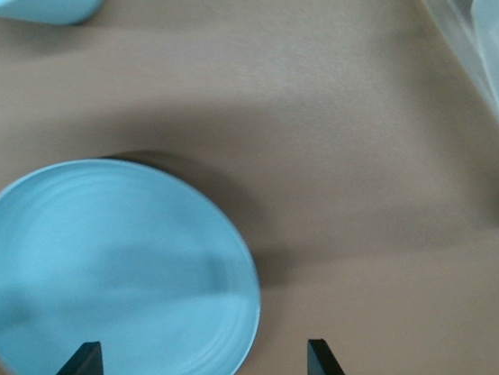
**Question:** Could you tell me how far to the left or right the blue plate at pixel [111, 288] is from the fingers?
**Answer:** 76 mm to the left

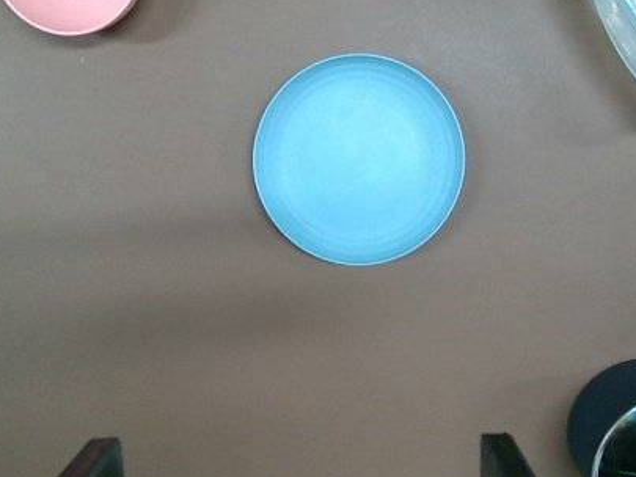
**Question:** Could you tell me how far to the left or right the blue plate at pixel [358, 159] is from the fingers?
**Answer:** 29 mm to the right

